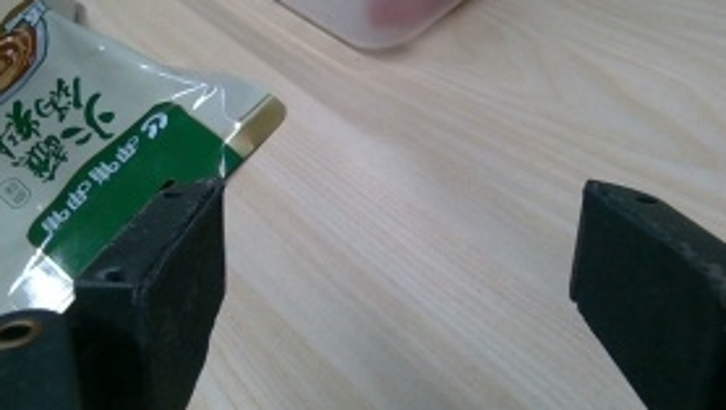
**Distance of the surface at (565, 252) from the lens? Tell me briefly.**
In this image, the depth of the surface at (565, 252) is roughly 17.9 cm.

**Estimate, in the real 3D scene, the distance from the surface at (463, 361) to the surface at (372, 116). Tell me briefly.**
Measured point to point, the surface at (463, 361) and the surface at (372, 116) are 10.2 cm apart.

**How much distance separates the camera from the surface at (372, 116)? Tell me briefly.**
Along the camera's viewing axis, the surface at (372, 116) is 22.3 cm out.

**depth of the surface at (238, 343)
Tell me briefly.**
The surface at (238, 343) lies at roughly 17.7 cm from the camera.

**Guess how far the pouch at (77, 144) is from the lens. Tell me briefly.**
The distance from the camera to the pouch at (77, 144) is 22.5 cm.

